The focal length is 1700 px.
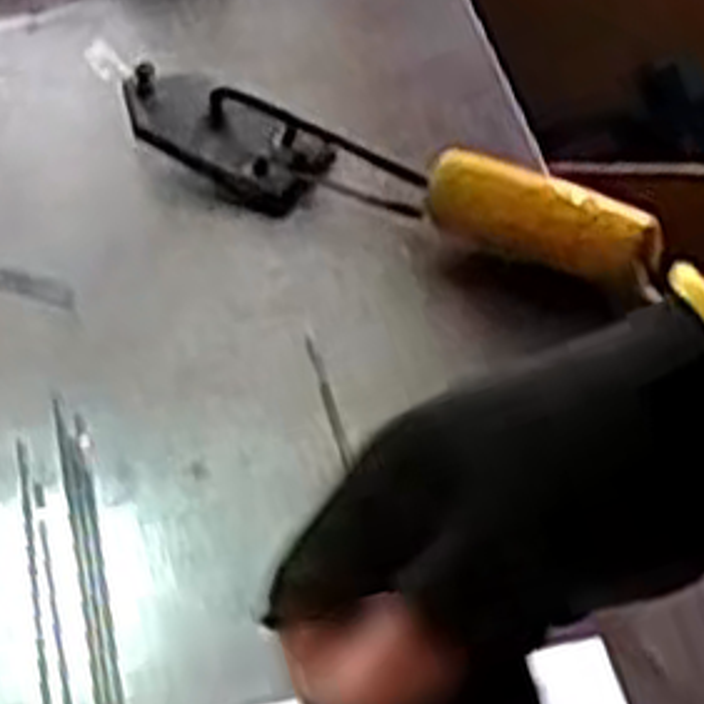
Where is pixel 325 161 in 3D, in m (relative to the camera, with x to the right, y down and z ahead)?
(-0.012, -0.091, 0.812)

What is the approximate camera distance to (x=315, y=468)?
705 millimetres

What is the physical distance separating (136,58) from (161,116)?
6.1cm

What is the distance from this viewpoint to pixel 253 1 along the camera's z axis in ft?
2.991

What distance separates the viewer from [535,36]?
4.533 feet

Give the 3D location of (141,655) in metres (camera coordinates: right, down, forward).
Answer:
(-0.079, 0.113, 0.648)

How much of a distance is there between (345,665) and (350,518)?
39mm

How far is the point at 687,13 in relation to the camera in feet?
4.685

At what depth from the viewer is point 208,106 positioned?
82.9 cm

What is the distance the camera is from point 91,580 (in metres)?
0.670

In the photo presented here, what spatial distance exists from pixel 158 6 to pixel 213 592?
383 millimetres

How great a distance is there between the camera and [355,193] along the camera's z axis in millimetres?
810

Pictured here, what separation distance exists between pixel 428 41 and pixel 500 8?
1.648 ft

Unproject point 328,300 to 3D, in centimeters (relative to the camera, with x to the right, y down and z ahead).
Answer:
(-1.1, -2.3, 77.4)

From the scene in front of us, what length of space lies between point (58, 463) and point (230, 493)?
0.258 ft

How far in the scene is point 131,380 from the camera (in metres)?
0.738

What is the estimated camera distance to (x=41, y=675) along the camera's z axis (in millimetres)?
641
